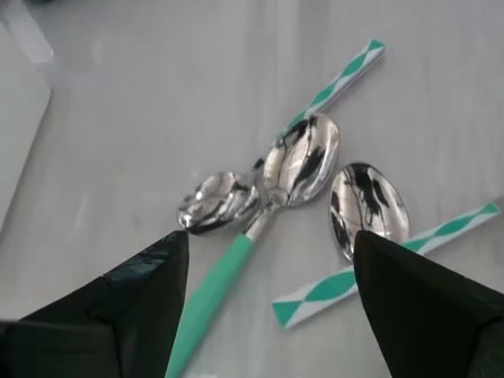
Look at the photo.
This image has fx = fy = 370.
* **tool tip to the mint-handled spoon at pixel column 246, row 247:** 9.2 cm.
